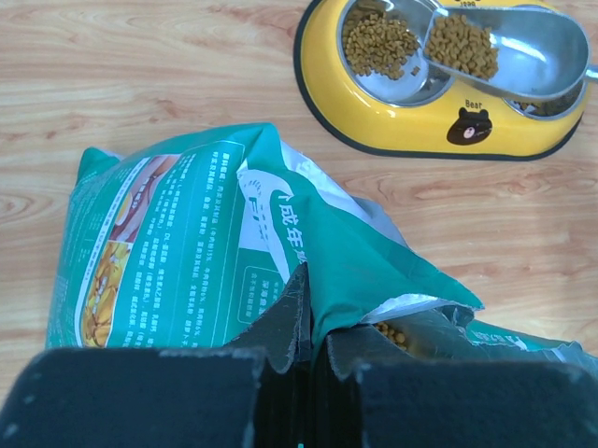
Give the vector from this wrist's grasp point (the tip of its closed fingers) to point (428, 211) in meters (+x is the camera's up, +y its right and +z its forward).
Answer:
(0.033, 0.145, 0.313)

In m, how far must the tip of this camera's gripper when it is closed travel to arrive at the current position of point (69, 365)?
0.118

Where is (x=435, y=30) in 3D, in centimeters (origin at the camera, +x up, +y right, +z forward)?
(17.4, 12.3, 35.7)

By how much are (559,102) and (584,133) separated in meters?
0.083

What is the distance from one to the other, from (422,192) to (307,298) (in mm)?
383

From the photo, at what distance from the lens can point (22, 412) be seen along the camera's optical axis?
0.106ft

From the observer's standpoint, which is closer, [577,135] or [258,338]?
[258,338]

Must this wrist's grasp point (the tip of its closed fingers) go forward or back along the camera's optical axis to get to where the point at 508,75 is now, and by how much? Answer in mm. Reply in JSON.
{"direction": "forward", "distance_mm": 217}

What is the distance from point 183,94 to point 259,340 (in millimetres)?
397

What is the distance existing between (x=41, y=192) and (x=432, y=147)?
408mm

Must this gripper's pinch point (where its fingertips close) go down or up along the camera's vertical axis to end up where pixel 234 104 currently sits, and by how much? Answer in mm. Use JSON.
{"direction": "up", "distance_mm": 147}

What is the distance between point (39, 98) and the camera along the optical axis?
0.404 metres

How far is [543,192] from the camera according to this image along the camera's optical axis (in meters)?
0.490

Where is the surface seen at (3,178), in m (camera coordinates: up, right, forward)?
(0.043, -0.280, 0.392)

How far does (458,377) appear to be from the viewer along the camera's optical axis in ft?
0.107

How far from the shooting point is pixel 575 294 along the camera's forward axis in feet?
1.589

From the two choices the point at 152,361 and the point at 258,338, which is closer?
the point at 152,361

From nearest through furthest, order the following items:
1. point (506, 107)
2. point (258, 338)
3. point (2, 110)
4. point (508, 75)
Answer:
point (258, 338), point (508, 75), point (2, 110), point (506, 107)

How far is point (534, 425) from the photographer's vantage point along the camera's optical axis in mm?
30

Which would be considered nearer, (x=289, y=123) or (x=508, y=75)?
(x=508, y=75)

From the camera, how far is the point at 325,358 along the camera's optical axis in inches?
2.78

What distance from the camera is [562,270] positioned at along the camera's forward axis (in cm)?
48.4

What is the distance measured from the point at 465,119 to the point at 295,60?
0.198 metres

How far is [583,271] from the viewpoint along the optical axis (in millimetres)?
489

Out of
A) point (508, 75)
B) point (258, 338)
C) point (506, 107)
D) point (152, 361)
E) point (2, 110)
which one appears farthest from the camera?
point (506, 107)

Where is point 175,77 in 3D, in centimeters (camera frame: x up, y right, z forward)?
(15.3, -12.9, 42.8)

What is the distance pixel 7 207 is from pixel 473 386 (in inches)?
18.18
